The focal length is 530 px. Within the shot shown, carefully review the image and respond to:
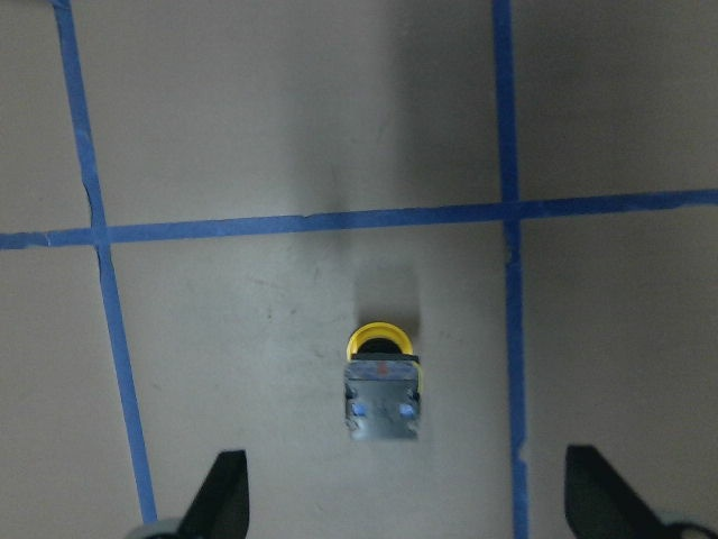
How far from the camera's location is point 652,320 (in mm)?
314

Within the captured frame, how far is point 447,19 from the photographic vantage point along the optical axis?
276 mm

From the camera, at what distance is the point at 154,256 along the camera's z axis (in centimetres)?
30.7

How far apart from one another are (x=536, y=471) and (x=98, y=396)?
28.3cm

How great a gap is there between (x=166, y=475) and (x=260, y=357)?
4.17 inches

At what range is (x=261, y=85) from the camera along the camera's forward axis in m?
0.284

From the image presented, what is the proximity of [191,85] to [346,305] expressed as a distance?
0.150m

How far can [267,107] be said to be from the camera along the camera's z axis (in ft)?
0.941

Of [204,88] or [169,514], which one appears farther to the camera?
[169,514]

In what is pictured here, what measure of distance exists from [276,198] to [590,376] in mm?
218

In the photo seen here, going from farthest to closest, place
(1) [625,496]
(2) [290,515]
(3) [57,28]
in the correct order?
(2) [290,515], (3) [57,28], (1) [625,496]

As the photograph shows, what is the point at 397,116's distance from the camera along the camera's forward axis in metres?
0.288

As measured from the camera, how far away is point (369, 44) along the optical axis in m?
0.279

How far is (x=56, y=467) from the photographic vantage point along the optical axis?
342 millimetres

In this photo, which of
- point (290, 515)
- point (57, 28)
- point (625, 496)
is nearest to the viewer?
point (625, 496)

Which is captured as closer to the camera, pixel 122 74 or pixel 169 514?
pixel 122 74

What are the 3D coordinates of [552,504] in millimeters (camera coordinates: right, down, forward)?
(121, 155, 344)

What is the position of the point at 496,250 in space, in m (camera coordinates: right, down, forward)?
(0.074, -0.011, 0.305)

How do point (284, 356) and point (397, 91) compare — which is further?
point (284, 356)

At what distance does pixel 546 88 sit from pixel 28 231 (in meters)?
0.304

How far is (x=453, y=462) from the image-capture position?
1.108 feet

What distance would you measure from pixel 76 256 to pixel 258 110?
0.453 ft

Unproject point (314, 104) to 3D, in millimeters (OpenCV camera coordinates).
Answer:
(-29, -89, 286)
